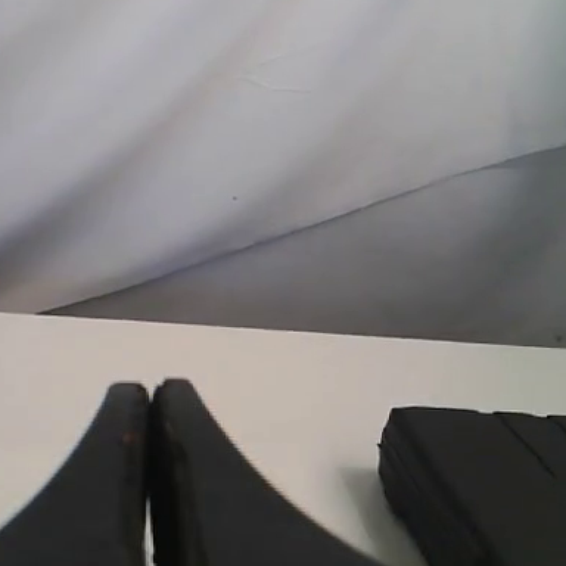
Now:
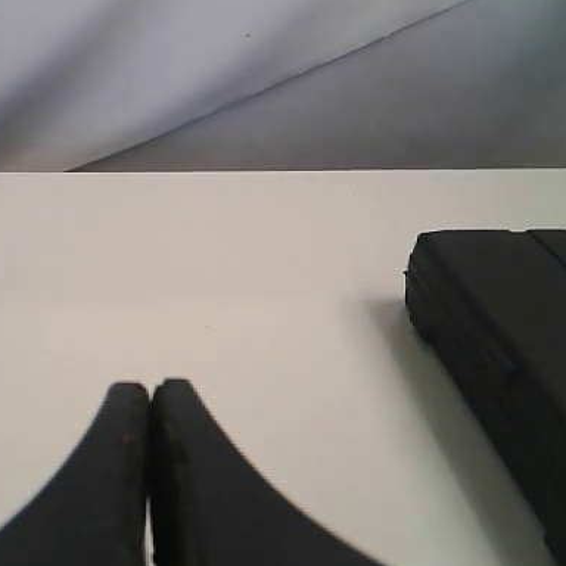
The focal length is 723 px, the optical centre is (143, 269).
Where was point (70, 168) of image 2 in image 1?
[56, 308]
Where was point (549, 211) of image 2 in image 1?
[516, 389]
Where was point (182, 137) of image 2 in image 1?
[167, 285]
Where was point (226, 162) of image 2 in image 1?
[208, 312]
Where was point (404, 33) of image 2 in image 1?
[379, 206]
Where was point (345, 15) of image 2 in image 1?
[325, 187]
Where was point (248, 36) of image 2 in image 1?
[234, 198]
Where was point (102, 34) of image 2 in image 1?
[99, 187]
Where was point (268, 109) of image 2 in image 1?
[251, 266]
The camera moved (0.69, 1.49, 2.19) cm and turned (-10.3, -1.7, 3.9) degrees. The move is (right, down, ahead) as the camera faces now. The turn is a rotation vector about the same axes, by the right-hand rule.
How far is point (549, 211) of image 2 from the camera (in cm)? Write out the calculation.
Match in image 1: (516, 389)
Lens distortion: too large to triangulate
Estimated depth ≈ 62.6 cm
